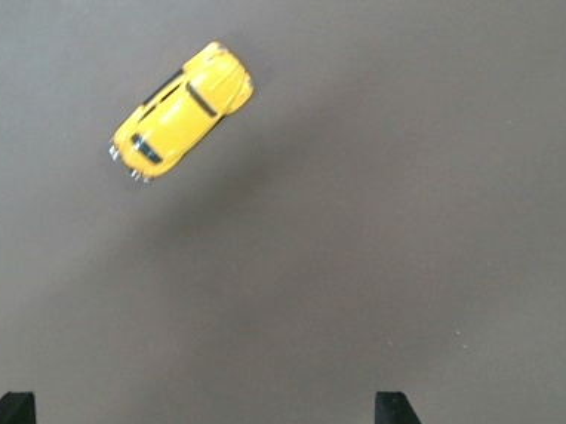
> quick check: the surface at x=360, y=286 or the surface at x=80, y=104 closer to cam? Reply in plain English.
Checking the surface at x=360, y=286 against the surface at x=80, y=104, the one with less depth is the surface at x=80, y=104.
> Determine whether the surface at x=314, y=371 is positioned farther from the camera than the surface at x=344, y=58.
Yes.
> How far off is the surface at x=470, y=17 from whoever took this picture? Reply in plain English.
The surface at x=470, y=17 lies at roughly 44cm from the camera.
